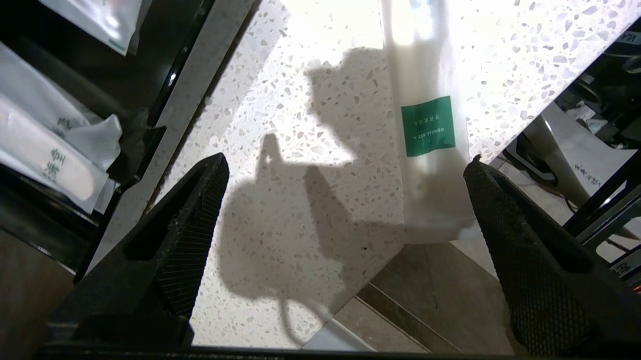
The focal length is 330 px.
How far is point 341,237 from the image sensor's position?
0.217m

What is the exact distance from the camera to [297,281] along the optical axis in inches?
9.28

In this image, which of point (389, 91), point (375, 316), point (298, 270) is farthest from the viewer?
point (375, 316)

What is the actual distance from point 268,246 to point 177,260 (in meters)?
0.155

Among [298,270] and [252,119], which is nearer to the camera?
[252,119]

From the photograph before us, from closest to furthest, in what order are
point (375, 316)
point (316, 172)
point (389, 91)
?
1. point (389, 91)
2. point (316, 172)
3. point (375, 316)

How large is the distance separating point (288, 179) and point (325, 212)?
32mm

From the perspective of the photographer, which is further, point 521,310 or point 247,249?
point 247,249

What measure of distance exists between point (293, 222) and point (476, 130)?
125 millimetres

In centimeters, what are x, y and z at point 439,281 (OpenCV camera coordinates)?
(29.8, 24.7, 83.3)

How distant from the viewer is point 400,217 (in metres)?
0.206

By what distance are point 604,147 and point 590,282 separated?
88.1cm

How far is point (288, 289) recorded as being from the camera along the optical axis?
0.239 m

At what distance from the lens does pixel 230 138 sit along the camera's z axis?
20.8 cm

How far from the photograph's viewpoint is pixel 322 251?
22.4cm

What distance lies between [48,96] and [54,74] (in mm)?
37

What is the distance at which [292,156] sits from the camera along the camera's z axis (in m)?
0.205

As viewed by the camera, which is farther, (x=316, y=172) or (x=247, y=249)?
(x=247, y=249)

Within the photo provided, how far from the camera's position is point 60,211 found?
0.237 metres

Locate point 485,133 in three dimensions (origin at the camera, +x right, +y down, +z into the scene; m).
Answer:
(0.090, -0.029, 0.181)

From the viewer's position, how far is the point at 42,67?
0.680 ft

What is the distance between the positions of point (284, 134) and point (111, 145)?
10.4 centimetres

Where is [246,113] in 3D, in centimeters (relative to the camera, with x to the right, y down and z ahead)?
(-4.7, -4.4, 20.0)
